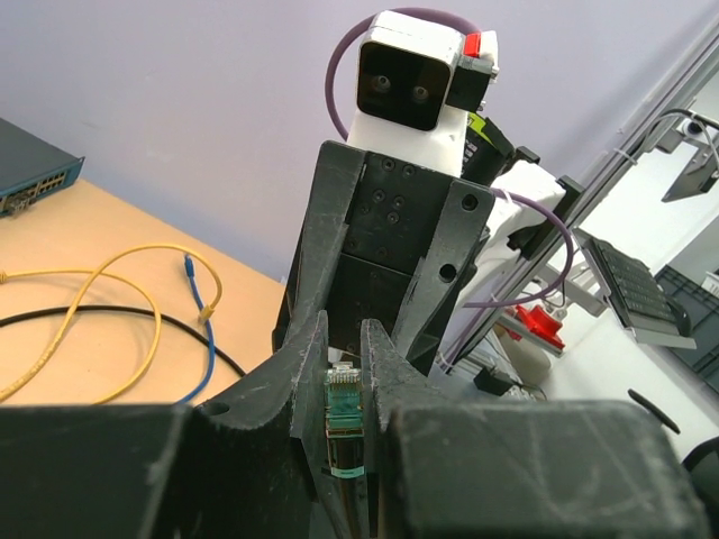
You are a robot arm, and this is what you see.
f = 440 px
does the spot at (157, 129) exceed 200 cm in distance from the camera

no

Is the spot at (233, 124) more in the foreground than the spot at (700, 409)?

yes

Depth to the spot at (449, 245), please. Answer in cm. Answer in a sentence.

The z-distance from the camera to the spot at (449, 245) is 19.4 cm.

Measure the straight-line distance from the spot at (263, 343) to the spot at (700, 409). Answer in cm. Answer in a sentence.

The straight-line distance between the spot at (263, 343) and the spot at (700, 409) is 246.0 cm.

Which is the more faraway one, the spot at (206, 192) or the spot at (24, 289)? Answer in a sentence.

Checking the spot at (206, 192) against the spot at (24, 289), the farther from the camera turns out to be the spot at (206, 192).

